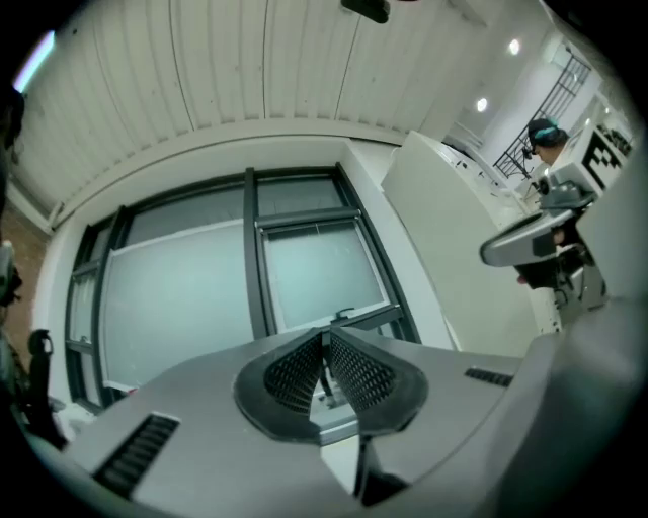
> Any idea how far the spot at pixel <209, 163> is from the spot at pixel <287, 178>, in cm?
78.4 cm
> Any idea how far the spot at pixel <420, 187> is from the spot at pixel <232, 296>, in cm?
124.4 cm
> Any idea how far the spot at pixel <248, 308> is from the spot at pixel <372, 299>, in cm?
81.9 cm
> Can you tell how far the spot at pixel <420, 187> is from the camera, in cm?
66.7 cm
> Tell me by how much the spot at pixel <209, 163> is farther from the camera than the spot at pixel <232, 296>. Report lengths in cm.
21.9 cm
